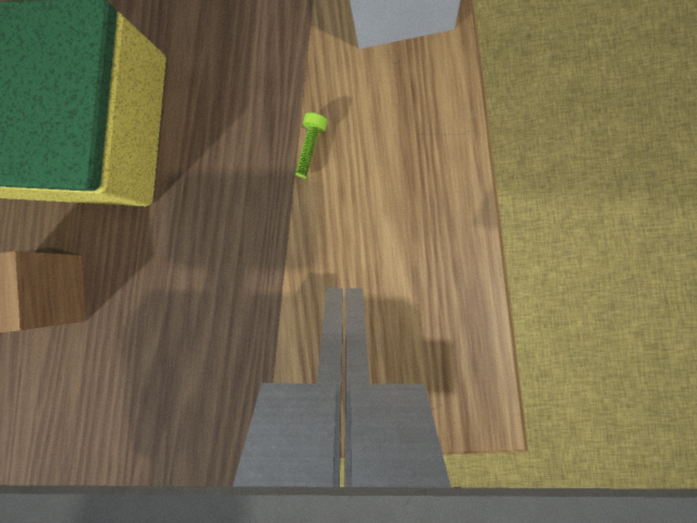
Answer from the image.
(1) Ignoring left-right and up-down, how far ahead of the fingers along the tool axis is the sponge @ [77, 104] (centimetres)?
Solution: About 4.5 centimetres.
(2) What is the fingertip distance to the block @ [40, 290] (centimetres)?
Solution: About 12.7 centimetres.
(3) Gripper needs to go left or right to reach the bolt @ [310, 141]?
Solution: Left.
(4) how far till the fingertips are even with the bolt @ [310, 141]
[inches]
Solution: About 2.3 inches.
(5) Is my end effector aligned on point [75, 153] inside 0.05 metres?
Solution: No.
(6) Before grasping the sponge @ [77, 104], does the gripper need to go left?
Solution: Yes.
